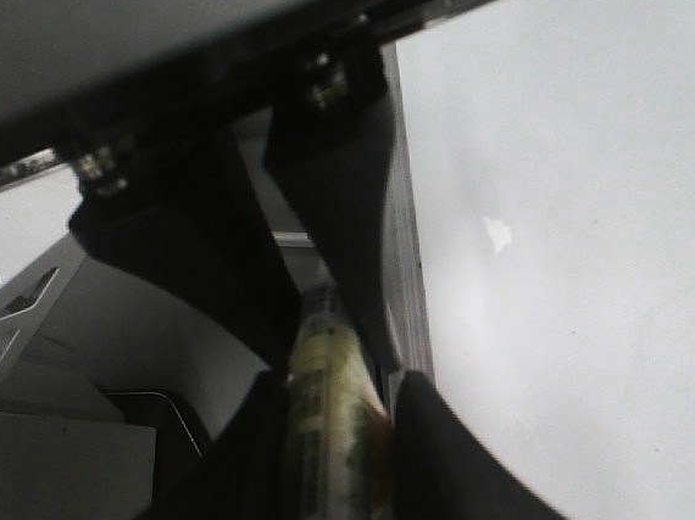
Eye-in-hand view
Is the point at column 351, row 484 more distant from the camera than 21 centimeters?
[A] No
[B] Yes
A
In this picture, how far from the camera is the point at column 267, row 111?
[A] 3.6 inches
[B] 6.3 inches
B
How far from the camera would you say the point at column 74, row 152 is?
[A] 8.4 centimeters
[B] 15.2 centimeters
A
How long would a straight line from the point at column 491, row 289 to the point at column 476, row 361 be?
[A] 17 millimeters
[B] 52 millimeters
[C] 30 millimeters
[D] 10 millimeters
C
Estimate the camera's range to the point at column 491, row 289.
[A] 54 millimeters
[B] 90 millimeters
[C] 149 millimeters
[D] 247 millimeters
D
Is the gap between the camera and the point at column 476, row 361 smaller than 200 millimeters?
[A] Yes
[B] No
B
